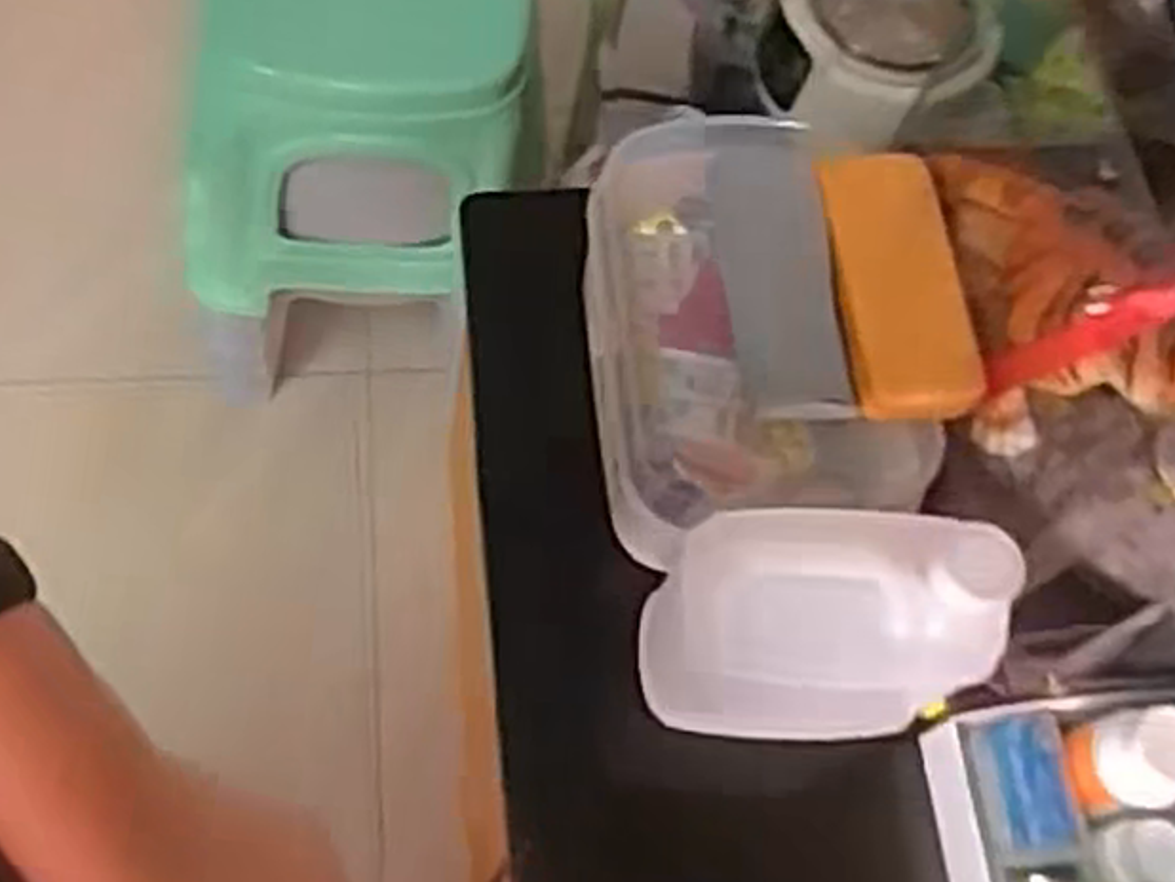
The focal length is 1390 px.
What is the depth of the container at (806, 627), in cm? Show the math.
Endpoints: (638, 627), (1011, 627)
Physical size: about 19.5 cm
Size in the image = 1011 - 638 = 373 px
Distance from the camera = focal length * physical size / size in the image = 1390 * 19.5 / 373 = 72.7 cm
